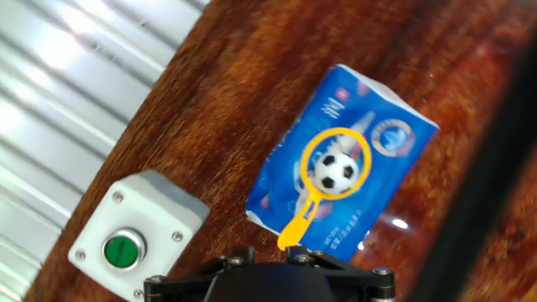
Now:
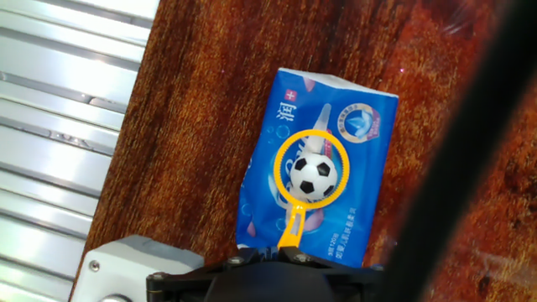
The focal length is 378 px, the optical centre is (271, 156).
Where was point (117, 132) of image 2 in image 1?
[163, 65]
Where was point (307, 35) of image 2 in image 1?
[373, 35]
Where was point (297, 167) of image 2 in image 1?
[325, 162]
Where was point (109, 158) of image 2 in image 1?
[147, 90]
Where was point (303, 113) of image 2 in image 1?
[347, 114]
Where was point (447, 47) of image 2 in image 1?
[495, 91]
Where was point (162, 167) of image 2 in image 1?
[195, 115]
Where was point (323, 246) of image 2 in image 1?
[323, 235]
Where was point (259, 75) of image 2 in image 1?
[315, 57]
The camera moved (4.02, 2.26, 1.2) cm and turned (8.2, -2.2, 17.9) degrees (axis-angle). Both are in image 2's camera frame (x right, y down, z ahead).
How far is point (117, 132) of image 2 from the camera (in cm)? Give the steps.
In image 1: (163, 65)
Lens distortion: small
Corrected for the turn = (163, 65) rotated by (-8.2, 2.2, -17.9) degrees = (166, 155)
Shift in x = 166 - 117 = 49 px
Pixels from centre = 166 - 271 = -105 px
Depth = (focal length * move right - pixels from centre * move ahead) / shift = (378 * 4.02 - (-105) * 1.2) / 49 = (1519.56 - (-126)) / 49 = 1645.56 / 49 = 33.6 cm
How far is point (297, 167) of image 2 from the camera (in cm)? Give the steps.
In image 1: (325, 162)
Lens distortion: small
Corrected for the turn = (325, 162) rotated by (-8.2, 2.2, -17.9) degrees = (348, 196)
Shift in x = 348 - 297 = 51 px
Pixels from centre = 348 - 271 = 77 px
Depth = (focal length * move right - pixels from centre * move ahead) / shift = (378 * 4.02 - 77 * 1.2) / 51 = (1519.56 - 92.4) / 51 = 1427.16 / 51 = 28.0 cm
